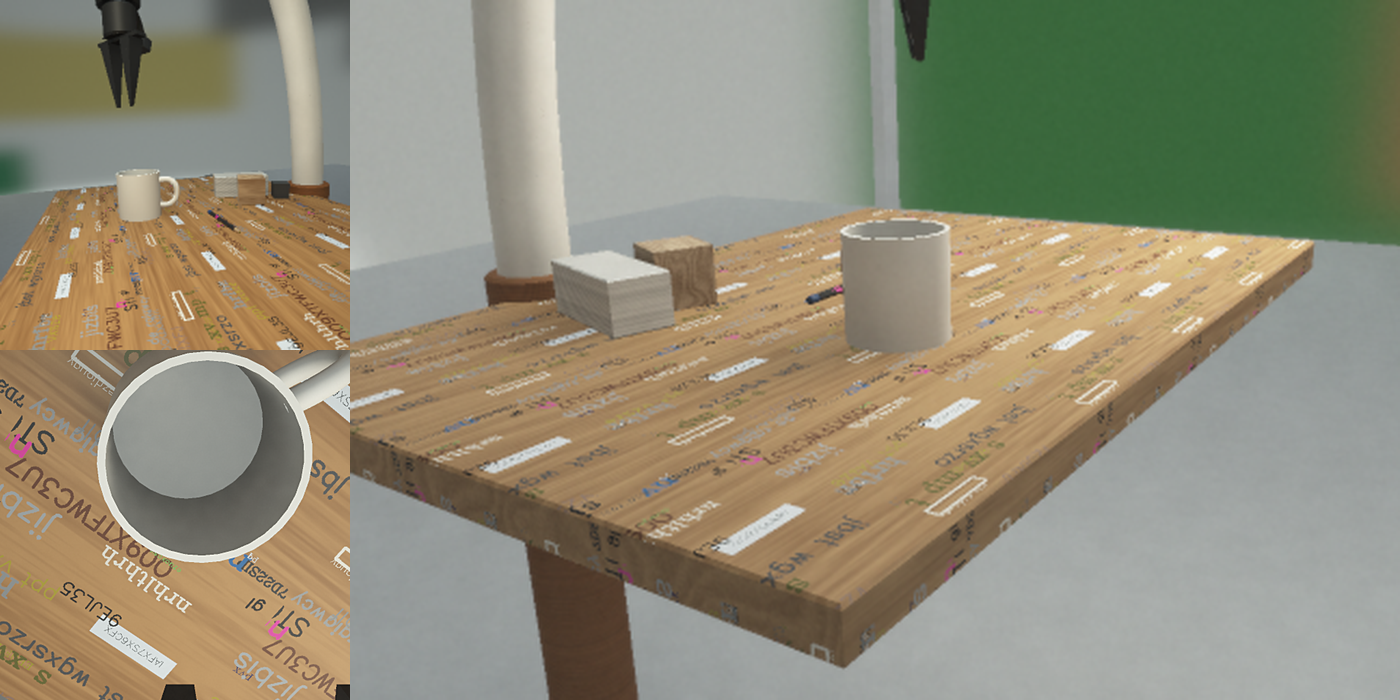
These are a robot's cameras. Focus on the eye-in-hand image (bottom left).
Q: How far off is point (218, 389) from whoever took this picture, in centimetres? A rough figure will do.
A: 29 centimetres
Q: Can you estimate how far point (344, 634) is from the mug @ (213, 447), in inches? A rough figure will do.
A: 5 inches
